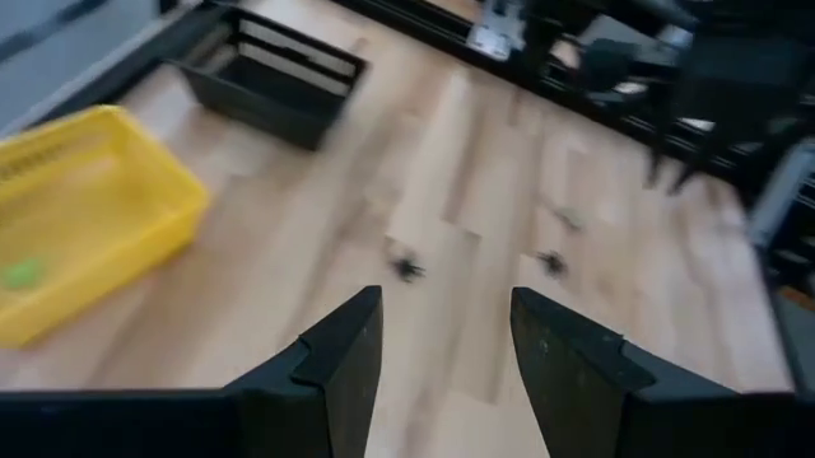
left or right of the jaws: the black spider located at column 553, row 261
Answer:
right
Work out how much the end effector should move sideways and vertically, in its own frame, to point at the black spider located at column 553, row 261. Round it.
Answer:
right by 13 centimeters and down by 12 centimeters
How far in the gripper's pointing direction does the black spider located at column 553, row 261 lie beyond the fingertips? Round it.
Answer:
29 centimeters
